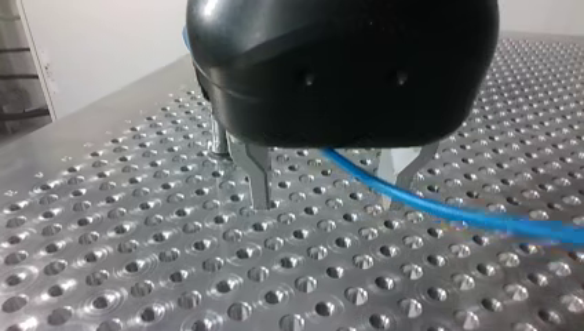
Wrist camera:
(1) distance from camera to the perforated metal table at 139,276 (meters)?
Solution: 0.168
(2) depth from camera for the surface at 115,316
Report lengths in meters.
Solution: 0.151
(3) What's the z-distance of the surface at 321,311 from the camera (meters)?
Solution: 0.155
